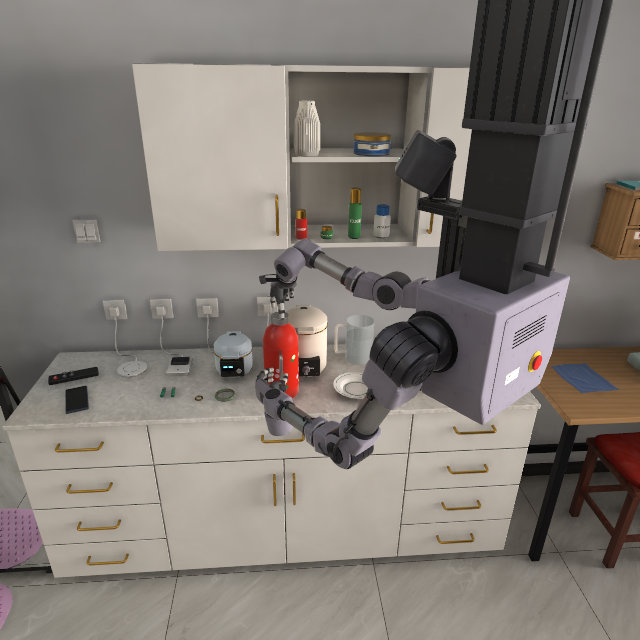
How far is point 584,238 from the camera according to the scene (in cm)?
202.9

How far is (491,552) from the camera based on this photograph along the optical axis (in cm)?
215.3

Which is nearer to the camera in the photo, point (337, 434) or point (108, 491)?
point (337, 434)

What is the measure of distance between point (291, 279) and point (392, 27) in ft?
2.968

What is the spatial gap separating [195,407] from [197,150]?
83.6cm

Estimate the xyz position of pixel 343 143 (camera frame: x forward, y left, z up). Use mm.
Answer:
(1785, -83, 624)

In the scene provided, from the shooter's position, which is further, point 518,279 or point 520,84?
point 518,279

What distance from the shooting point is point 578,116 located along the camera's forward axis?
2.637ft

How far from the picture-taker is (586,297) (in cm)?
214.9

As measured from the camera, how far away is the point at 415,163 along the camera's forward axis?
3.198ft

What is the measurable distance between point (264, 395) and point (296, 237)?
0.555 m

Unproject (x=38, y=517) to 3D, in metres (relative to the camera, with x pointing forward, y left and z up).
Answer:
(1.816, 1.013, -0.711)

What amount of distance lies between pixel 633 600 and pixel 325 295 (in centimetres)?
169.0

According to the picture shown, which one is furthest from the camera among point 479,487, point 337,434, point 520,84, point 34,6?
point 479,487

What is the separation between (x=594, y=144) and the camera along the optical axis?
1.867 metres

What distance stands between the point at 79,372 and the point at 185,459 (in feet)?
1.749

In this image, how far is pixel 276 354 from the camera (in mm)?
1676

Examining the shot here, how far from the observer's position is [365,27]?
5.388ft

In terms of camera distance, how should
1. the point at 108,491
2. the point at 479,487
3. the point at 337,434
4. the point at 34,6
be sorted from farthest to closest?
1. the point at 479,487
2. the point at 108,491
3. the point at 34,6
4. the point at 337,434

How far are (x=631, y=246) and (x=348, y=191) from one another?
42.28 inches

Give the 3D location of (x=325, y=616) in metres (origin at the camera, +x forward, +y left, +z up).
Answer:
(1.892, -0.021, -1.111)

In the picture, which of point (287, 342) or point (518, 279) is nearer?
point (518, 279)

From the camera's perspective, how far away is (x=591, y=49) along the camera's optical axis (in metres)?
0.791
